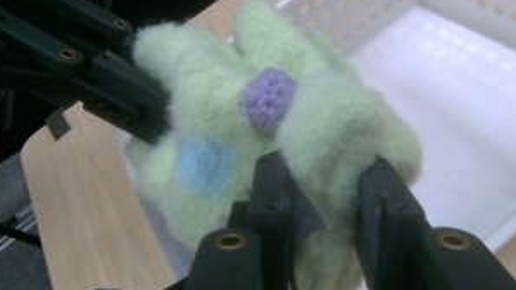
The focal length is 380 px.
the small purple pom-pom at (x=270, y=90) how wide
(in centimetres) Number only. 1.1
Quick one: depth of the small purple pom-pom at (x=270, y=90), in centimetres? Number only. 9.6
